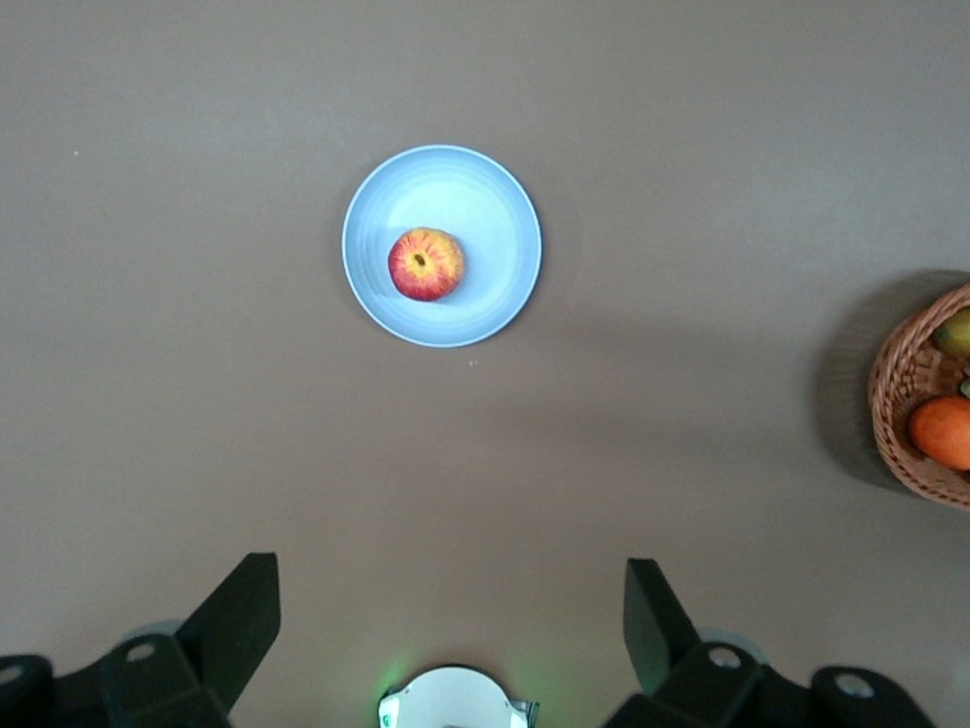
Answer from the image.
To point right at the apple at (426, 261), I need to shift 0.050 m to the left and 0.130 m up.
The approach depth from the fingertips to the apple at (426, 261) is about 0.402 m.
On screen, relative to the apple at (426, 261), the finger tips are lower.
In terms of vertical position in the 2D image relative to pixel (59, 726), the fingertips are further up.
